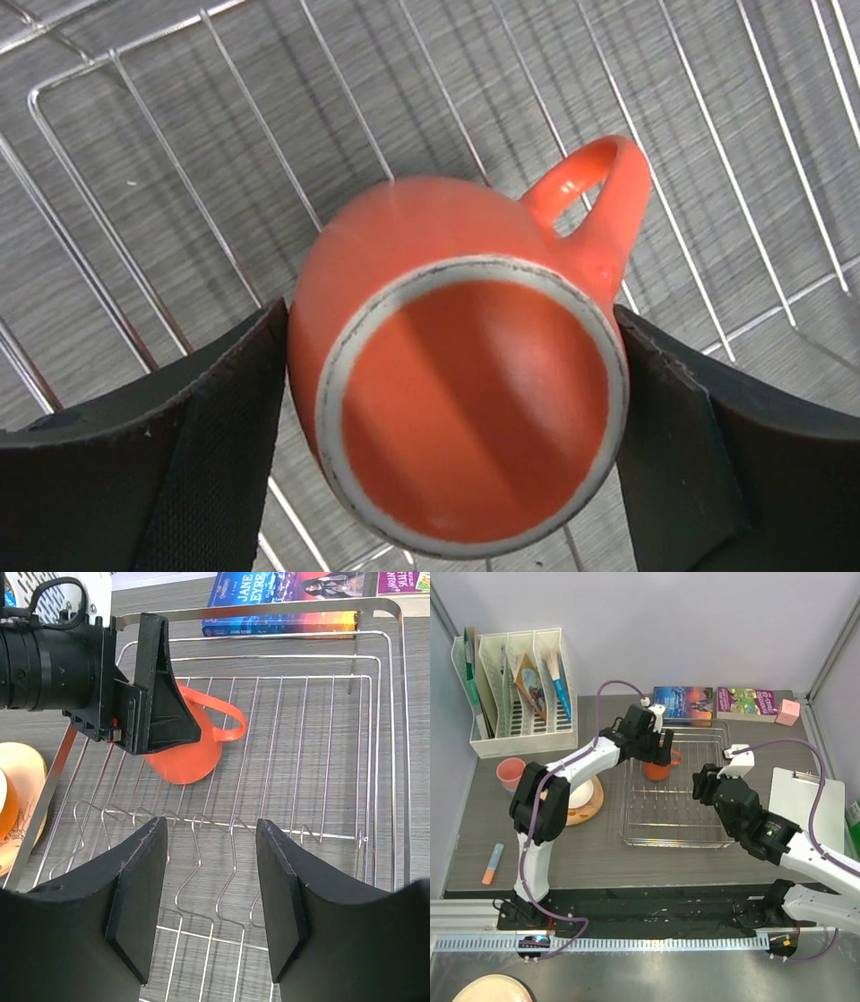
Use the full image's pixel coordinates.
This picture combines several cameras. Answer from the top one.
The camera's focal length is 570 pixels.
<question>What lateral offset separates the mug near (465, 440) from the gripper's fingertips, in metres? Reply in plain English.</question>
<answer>The side-to-side move that centers the gripper on the mug near (465, 440) is 0.003 m right.</answer>
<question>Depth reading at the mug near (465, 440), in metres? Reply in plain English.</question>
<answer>The distance between the camera and the mug near (465, 440) comes out to 0.098 m.</answer>
